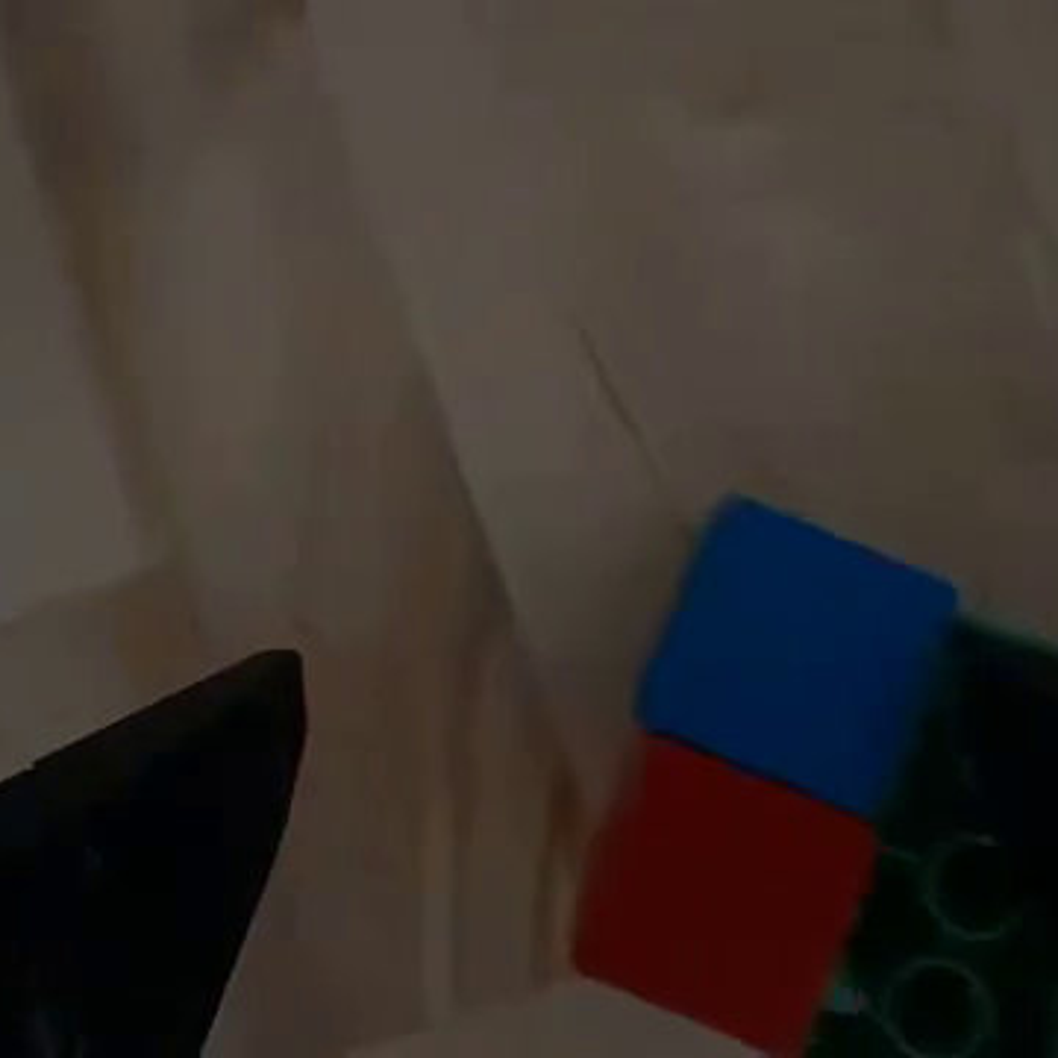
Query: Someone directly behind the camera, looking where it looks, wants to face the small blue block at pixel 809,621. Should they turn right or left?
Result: right
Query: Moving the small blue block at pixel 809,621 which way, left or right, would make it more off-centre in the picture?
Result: right
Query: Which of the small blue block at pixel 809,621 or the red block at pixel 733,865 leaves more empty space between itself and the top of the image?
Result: the red block
